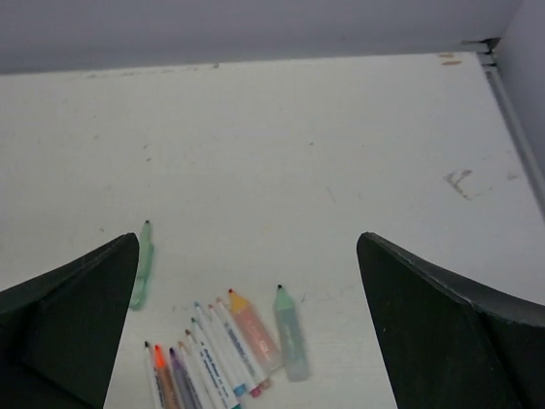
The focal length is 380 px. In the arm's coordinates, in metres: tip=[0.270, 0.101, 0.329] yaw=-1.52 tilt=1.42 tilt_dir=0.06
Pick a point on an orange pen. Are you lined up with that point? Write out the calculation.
Orange pen: pixel (163, 372)
Spot straight below the gripper: (280, 346)
Gap right in the image ≈ -0.131 m
Gap up in the image ≈ -0.025 m
Image right, in the arm's axes = (cos(yaw), sin(yaw)) = (cos(-1.52), sin(-1.52)) = (0.051, -0.999)
Image up, in the arm's axes = (-sin(yaw), cos(yaw)) = (0.999, 0.051)
Move = gap right · image right + gap up · image up = -0.131 · (0.051, -0.999) + (-0.025) · (0.999, 0.051) = (-0.032, 0.130) m
Goal = tip + move = (0.270, 0.101) + (-0.032, 0.130) = (0.238, 0.231) m
Length of the move = √((-0.032)² + 0.130²) = 0.134 m
Lined up (within 0.02 m)? 0.134 ≥ 0.02, so no
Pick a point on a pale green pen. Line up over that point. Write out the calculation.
Pale green pen: pixel (147, 248)
Spot straight below the gripper: (280, 346)
Gap right in the image ≈ -0.170 m
Gap up in the image ≈ 0.122 m
Image right, in the arm's axes = (cos(yaw), sin(yaw)) = (cos(-1.52), sin(-1.52)) = (0.051, -0.999)
Image up, in the arm's axes = (-sin(yaw), cos(yaw)) = (0.999, 0.051)
Move = gap right · image right + gap up · image up = -0.170 · (0.051, -0.999) + 0.122 · (0.999, 0.051) = (0.113, 0.176) m
Goal = tip + move = (0.270, 0.101) + (0.113, 0.176) = (0.383, 0.277) m
Length of the move = √(0.113² + 0.176²) = 0.209 m
Lined up already (within 0.02 m)? 0.209 ≥ 0.02, so no
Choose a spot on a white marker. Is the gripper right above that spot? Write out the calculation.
White marker: pixel (253, 364)
Spot straight below the gripper: (280, 346)
Gap right in the image ≈ -0.031 m
Gap up in the image ≈ -0.018 m
Image right, in the arm's axes = (cos(yaw), sin(yaw)) = (cos(-1.52), sin(-1.52)) = (0.051, -0.999)
Image up, in the arm's axes = (-sin(yaw), cos(yaw)) = (0.999, 0.051)
Move = gap right · image right + gap up · image up = -0.031 · (0.051, -0.999) + (-0.018) · (0.999, 0.051) = (-0.020, 0.030) m
Goal = tip + move = (0.270, 0.101) + (-0.020, 0.030) = (0.250, 0.131) m
Length of the move = √((-0.020)² + 0.030²) = 0.036 m
Lined up (within 0.02 m)? 0.036 ≥ 0.02, so no
